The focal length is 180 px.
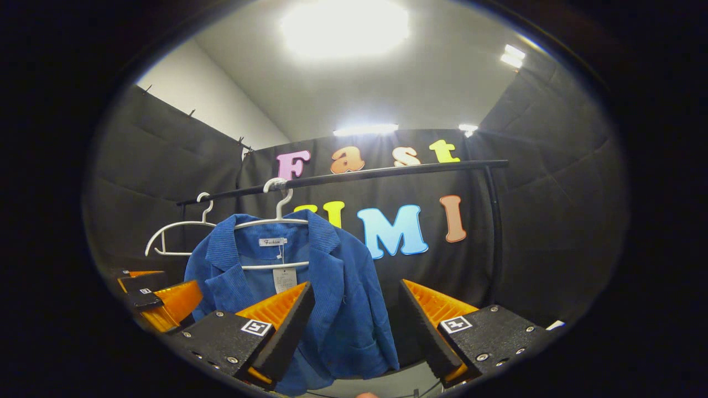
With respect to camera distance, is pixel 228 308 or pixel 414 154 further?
pixel 414 154

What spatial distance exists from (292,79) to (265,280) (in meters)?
1.85

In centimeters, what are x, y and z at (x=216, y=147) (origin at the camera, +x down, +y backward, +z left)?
(-40.0, -81.0, 87.1)

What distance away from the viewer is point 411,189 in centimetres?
90.9

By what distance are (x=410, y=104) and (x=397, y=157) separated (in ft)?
4.18

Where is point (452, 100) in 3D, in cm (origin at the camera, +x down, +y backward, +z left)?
(-136.7, -151.8, -115.0)

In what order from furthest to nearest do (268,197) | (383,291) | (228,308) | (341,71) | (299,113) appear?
(299,113)
(341,71)
(268,197)
(383,291)
(228,308)

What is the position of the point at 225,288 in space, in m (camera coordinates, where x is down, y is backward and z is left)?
(0.146, -0.183, 0.195)

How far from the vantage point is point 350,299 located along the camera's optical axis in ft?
1.00

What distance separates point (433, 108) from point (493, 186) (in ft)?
6.93

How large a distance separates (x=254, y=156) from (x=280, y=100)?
3.242 feet

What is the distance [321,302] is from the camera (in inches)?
10.53

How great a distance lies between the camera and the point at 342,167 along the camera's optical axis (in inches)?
40.40

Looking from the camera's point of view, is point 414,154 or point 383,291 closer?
point 383,291

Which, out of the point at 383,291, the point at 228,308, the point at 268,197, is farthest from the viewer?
the point at 268,197

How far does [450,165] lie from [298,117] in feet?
6.98

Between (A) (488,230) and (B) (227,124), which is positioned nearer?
(A) (488,230)

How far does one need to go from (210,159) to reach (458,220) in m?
1.44

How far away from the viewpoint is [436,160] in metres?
0.99

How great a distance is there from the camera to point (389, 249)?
78.4 cm

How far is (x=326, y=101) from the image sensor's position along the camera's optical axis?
1.65 m

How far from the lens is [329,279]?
0.28m

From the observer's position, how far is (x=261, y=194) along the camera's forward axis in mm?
954
